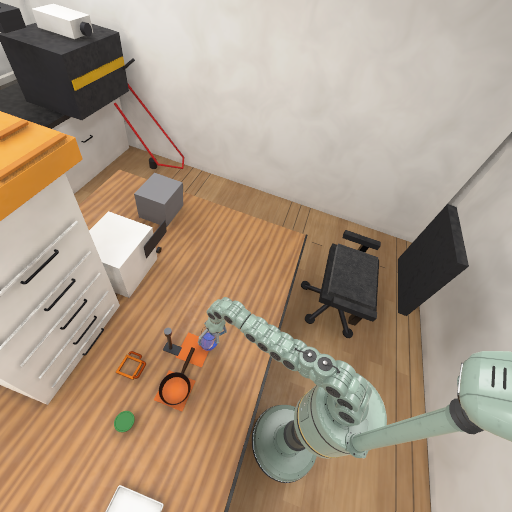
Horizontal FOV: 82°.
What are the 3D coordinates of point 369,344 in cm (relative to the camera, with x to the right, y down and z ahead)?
(108.2, 84.4, 278.2)

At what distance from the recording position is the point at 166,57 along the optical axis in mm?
3043

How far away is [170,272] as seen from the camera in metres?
1.86

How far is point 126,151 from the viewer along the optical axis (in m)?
3.96

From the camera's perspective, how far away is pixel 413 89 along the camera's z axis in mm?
2589

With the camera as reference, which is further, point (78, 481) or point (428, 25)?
point (428, 25)

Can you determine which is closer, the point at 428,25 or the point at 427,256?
the point at 427,256

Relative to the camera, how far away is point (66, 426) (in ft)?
4.23

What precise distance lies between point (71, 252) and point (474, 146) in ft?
11.11

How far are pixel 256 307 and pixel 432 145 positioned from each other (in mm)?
2472

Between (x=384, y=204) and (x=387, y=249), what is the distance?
0.56 meters

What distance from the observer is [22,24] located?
2.25 metres

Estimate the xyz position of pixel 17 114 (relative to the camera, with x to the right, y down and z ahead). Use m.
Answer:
(-2.192, -1.301, 2.682)

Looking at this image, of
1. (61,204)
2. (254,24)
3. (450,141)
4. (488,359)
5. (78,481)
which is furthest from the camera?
(450,141)

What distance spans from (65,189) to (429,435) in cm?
129.7

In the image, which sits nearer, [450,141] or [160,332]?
[160,332]

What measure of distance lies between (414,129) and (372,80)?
0.63m

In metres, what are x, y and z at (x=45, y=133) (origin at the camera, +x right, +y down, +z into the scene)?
(-0.640, -0.373, 0.887)

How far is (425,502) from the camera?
2.09 meters

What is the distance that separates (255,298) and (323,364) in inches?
33.20

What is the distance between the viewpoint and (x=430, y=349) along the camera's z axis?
8.902ft

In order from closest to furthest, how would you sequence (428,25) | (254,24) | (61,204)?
(61,204) < (428,25) < (254,24)

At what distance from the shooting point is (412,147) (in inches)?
115.76
